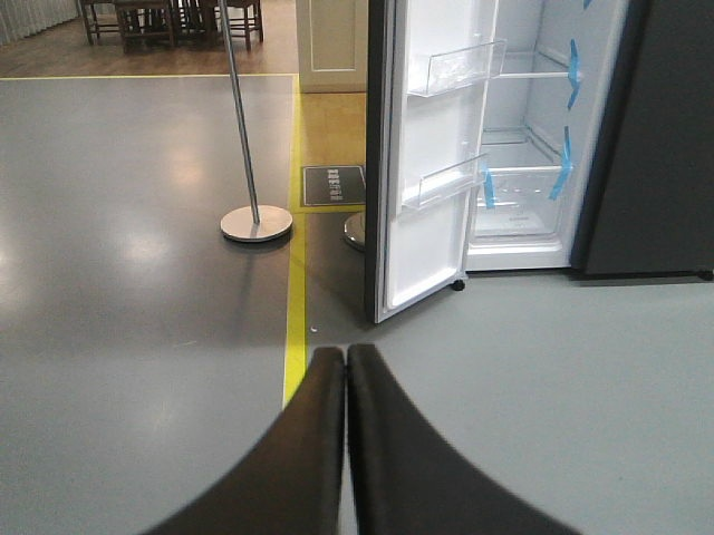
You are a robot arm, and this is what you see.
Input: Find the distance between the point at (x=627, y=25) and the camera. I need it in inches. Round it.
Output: About 55 inches.
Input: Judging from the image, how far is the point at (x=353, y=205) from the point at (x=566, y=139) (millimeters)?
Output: About 869 millimeters.
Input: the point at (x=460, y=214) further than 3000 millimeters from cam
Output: No.
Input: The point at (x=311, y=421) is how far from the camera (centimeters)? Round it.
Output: About 9 centimeters.
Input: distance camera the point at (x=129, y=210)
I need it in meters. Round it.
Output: About 2.25 meters.
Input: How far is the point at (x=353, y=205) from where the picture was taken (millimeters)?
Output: About 2255 millimeters.
